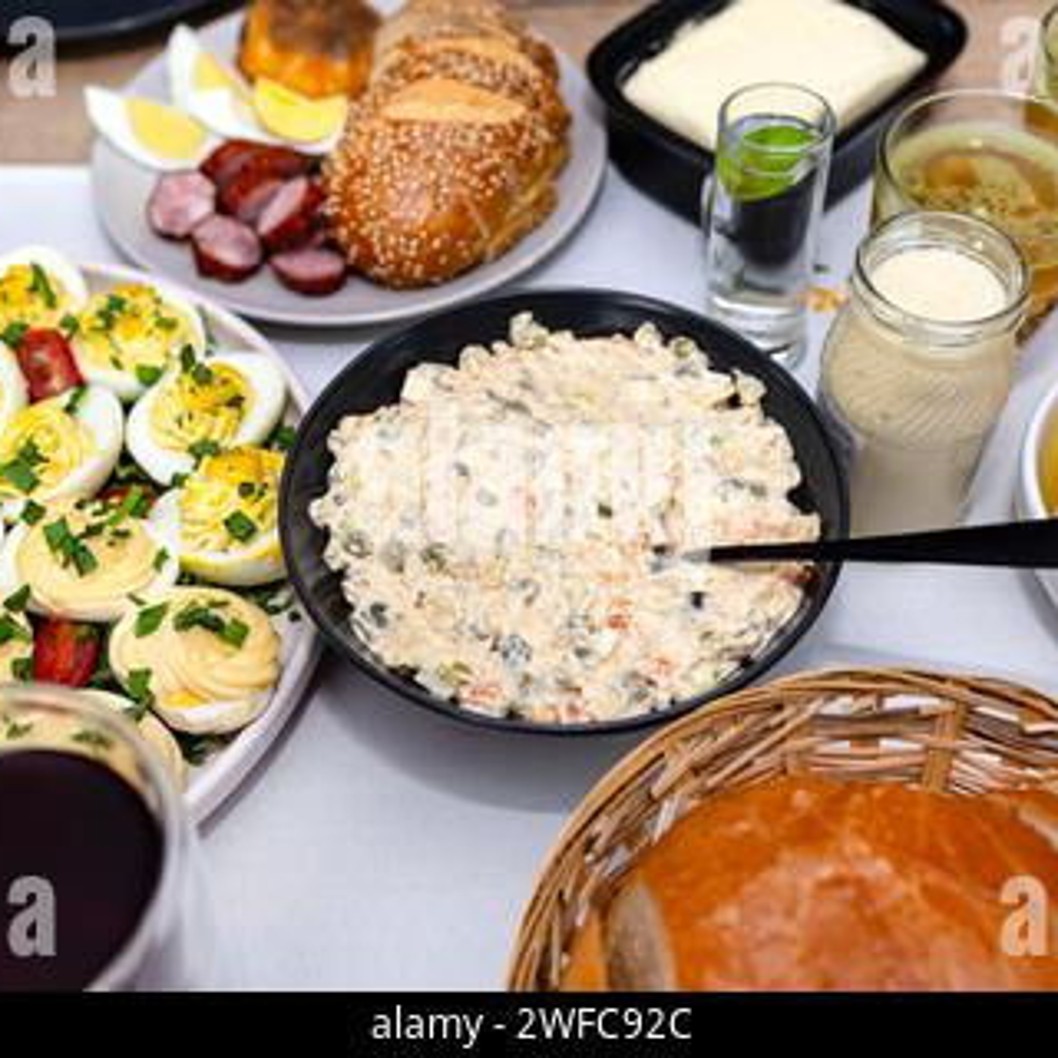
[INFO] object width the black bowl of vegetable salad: 7.9 inches
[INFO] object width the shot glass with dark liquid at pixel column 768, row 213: 1.8 inches
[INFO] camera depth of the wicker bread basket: 28.0 inches
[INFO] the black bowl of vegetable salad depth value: 32.0 inches
